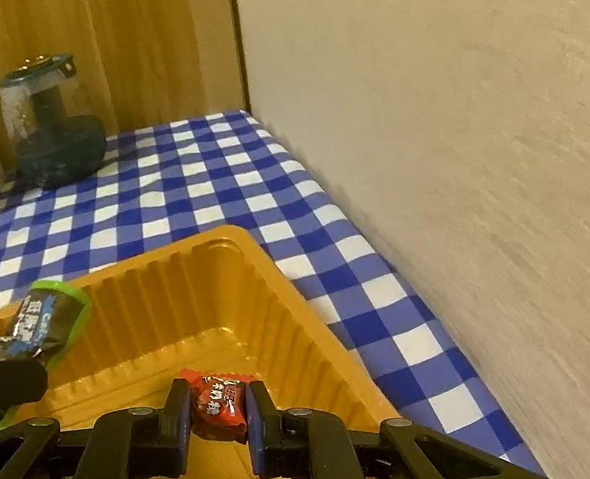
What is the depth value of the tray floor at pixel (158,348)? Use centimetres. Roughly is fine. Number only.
30
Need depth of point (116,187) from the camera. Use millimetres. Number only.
509
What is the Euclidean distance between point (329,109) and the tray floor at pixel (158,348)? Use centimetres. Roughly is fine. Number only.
27
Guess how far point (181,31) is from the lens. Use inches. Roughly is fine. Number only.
23
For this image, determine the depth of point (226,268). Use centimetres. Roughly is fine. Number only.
30
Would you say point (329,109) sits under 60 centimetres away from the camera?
Yep.
